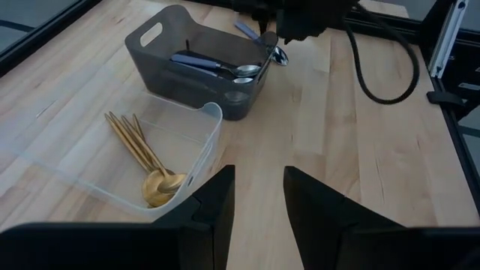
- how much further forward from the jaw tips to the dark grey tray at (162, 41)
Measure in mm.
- 344 millimetres
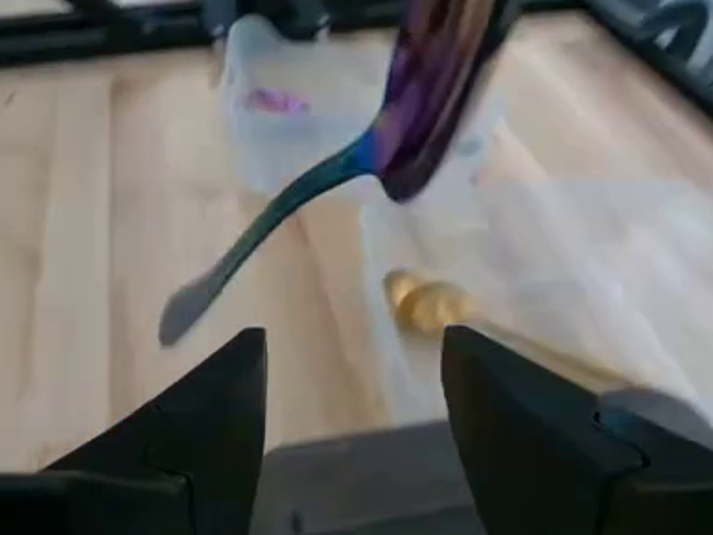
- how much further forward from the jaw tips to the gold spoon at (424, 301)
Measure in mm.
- 240 millimetres
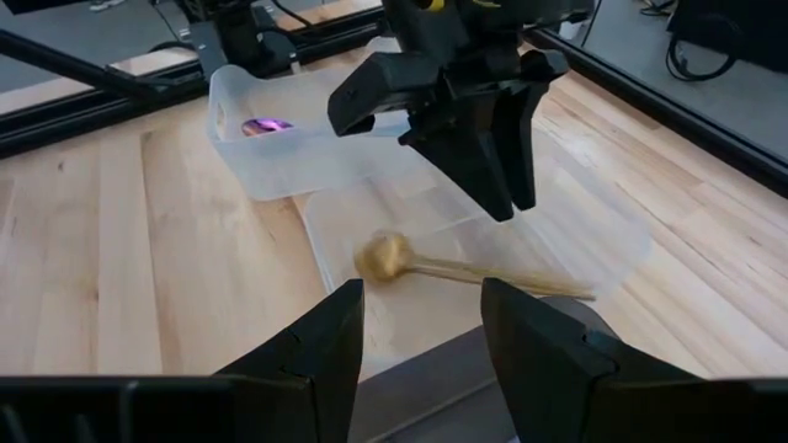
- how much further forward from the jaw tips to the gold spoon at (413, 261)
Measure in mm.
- 205 millimetres
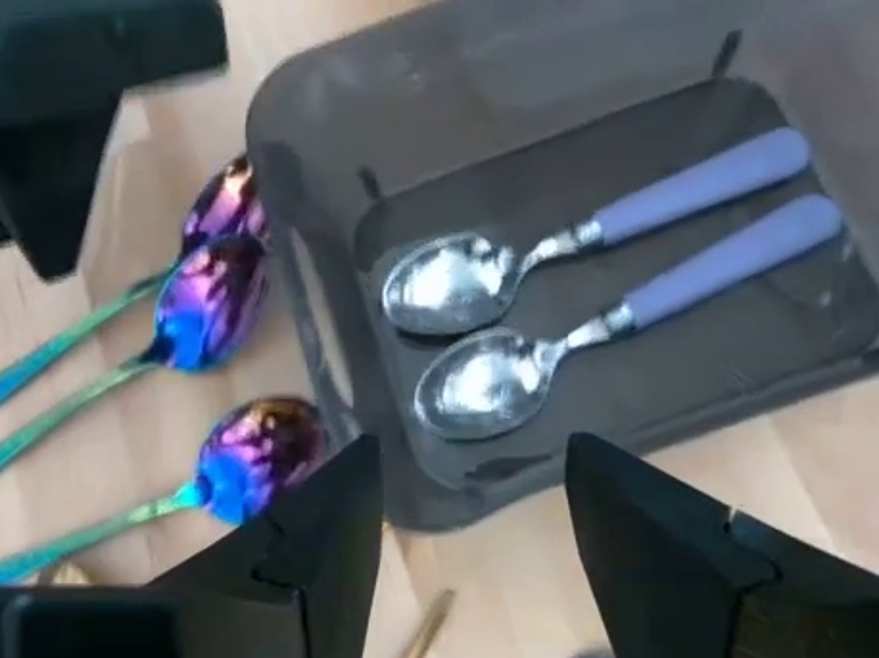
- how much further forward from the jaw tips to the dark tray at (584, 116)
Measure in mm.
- 169 millimetres
